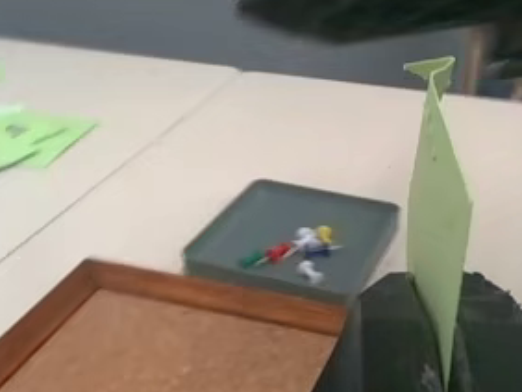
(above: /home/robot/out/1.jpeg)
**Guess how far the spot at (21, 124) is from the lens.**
552 millimeters.

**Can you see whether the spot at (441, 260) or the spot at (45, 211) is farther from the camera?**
The spot at (45, 211).

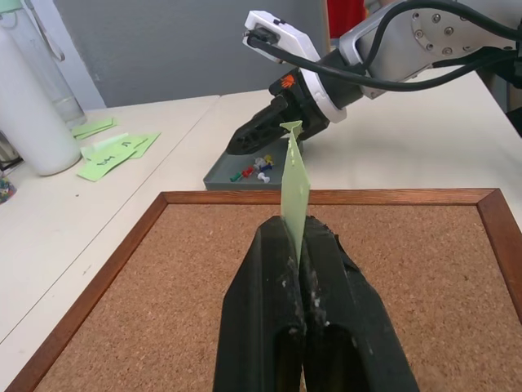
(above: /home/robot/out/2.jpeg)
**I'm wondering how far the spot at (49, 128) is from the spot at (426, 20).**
485 millimeters.

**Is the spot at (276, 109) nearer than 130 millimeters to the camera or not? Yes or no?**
No.

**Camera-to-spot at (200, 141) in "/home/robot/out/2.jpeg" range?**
460 millimeters.

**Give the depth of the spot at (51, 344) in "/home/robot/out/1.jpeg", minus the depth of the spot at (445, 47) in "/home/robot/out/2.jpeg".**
89 millimeters.

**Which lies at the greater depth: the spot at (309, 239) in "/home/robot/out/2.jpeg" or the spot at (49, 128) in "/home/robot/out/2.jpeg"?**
The spot at (49, 128) in "/home/robot/out/2.jpeg".

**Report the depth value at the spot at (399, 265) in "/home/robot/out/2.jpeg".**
199 millimeters.

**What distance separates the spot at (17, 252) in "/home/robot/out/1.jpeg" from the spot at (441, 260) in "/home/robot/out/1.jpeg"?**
358 millimeters.

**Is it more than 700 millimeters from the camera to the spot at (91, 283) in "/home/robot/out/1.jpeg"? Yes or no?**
No.

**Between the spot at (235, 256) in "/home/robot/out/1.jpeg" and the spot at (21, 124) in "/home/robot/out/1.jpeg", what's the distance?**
252 millimeters.

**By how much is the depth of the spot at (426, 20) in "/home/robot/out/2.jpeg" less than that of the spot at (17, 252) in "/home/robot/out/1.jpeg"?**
189 millimeters.

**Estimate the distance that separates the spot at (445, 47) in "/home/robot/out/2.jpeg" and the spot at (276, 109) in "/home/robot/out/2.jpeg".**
137 millimeters.

